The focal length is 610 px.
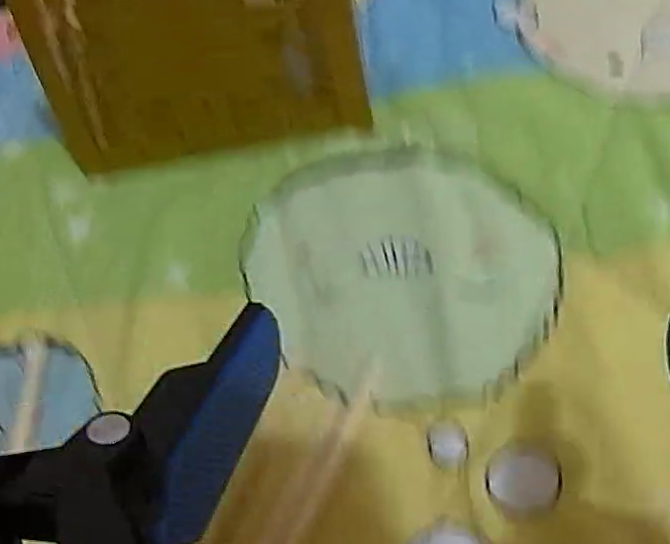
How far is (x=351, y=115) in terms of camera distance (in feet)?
0.88

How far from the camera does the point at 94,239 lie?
10.25 inches

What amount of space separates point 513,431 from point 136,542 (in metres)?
0.13

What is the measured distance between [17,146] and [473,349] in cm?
28.0

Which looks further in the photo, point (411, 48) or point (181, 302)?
point (411, 48)

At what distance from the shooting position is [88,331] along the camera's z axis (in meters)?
0.23

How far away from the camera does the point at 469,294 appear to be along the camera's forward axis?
20.3cm

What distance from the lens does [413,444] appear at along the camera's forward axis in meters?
0.18

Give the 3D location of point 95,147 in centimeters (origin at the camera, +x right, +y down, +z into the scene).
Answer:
(-11.9, -5.4, 27.9)

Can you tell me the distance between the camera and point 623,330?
0.587ft

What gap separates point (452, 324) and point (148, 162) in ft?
0.56

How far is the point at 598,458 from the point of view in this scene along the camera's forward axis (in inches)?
6.20

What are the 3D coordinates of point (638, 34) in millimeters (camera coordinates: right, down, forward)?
(155, -120, 268)

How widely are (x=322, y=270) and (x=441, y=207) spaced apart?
51 millimetres

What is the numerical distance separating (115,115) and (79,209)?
0.157ft

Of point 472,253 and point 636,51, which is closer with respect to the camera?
point 472,253

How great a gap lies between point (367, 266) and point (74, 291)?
0.409 ft

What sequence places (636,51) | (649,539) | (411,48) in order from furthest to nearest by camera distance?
1. (411,48)
2. (636,51)
3. (649,539)

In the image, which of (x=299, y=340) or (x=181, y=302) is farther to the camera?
(x=181, y=302)

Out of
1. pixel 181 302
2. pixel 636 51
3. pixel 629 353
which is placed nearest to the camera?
pixel 629 353

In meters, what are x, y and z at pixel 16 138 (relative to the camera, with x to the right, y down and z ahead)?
(-0.194, -0.067, 0.325)

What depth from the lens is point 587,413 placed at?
167 millimetres

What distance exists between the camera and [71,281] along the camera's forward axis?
0.25 m
